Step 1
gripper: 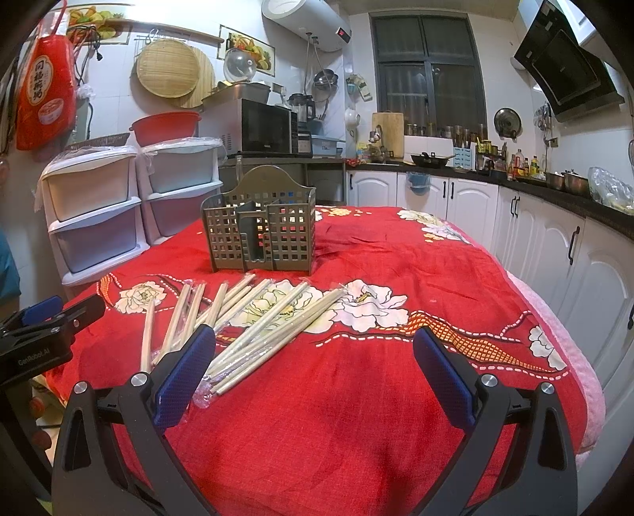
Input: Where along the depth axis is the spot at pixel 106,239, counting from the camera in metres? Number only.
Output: 0.551
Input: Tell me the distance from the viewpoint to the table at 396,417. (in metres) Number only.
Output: 0.139
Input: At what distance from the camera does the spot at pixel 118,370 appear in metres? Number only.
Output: 0.162
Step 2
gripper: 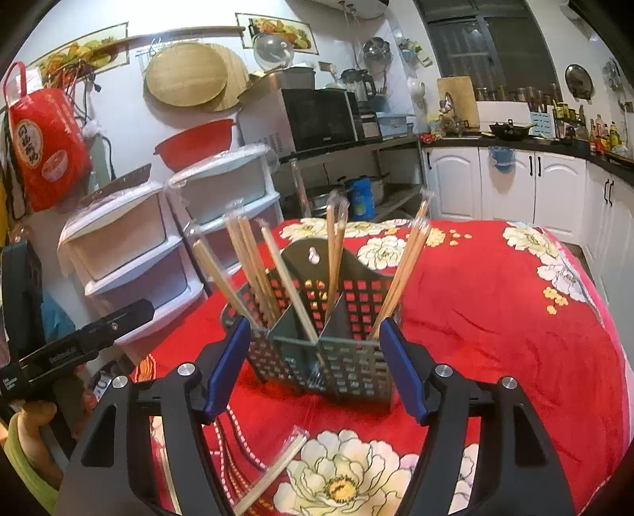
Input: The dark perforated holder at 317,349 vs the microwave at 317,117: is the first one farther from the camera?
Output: no
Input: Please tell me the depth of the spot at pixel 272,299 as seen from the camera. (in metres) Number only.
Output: 0.285
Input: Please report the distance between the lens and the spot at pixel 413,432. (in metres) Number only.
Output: 0.178
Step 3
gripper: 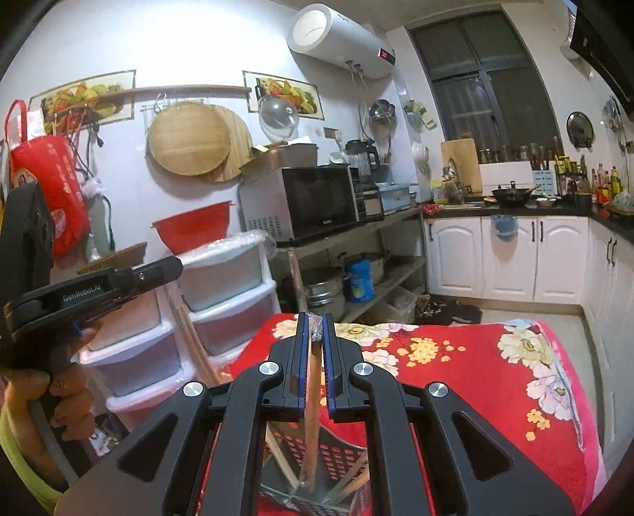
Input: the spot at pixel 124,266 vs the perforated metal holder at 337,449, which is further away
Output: spot at pixel 124,266
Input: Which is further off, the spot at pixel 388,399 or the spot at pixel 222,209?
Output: spot at pixel 222,209
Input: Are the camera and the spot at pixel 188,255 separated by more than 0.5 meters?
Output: yes
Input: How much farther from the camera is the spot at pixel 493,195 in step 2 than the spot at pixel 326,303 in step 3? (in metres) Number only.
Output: 0.325
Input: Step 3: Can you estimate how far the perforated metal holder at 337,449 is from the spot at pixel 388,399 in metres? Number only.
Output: 0.206
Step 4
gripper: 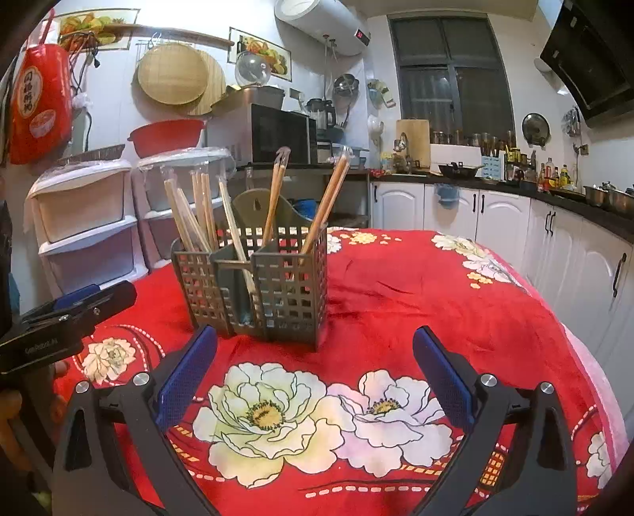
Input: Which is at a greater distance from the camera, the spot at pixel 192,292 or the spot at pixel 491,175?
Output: spot at pixel 491,175
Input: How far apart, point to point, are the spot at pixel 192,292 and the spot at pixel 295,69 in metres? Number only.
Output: 1.856
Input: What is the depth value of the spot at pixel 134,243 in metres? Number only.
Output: 0.609
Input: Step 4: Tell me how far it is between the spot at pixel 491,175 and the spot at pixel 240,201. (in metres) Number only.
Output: 2.183
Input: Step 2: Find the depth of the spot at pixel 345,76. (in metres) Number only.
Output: 1.023
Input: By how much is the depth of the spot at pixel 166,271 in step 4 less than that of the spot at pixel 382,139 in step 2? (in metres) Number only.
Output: 0.675
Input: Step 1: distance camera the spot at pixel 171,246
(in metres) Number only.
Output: 0.506
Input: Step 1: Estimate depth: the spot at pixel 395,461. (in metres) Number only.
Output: 0.106
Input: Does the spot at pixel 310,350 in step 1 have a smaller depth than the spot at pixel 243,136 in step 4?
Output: yes
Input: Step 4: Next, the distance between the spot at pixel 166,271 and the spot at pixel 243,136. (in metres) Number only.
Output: 0.639
